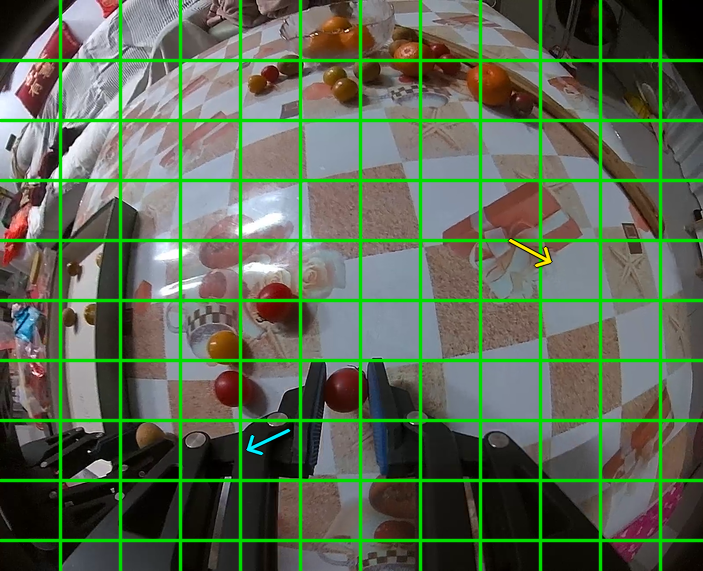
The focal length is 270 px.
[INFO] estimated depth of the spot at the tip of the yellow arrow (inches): 5
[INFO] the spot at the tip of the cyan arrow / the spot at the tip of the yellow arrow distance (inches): 7
